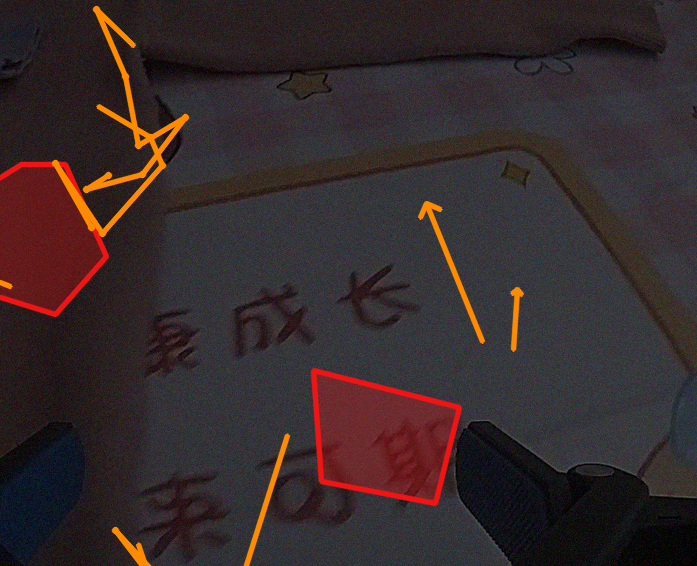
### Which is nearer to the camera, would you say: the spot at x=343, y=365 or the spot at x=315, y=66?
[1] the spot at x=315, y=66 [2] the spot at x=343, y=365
2

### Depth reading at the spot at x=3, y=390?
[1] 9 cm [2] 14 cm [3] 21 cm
3

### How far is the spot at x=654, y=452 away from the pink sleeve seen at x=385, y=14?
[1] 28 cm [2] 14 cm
1

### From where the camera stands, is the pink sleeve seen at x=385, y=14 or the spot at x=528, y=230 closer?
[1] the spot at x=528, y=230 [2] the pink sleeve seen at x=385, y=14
1

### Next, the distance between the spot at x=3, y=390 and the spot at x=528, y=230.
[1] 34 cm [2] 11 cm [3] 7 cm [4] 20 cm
4

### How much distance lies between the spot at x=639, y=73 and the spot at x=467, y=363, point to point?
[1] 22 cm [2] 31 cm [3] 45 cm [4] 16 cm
1

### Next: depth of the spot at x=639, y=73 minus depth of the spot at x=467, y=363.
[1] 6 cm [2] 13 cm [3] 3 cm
2

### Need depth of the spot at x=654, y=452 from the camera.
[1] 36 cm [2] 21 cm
2

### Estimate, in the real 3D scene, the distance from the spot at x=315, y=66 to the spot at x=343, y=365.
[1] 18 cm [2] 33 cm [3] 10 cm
1

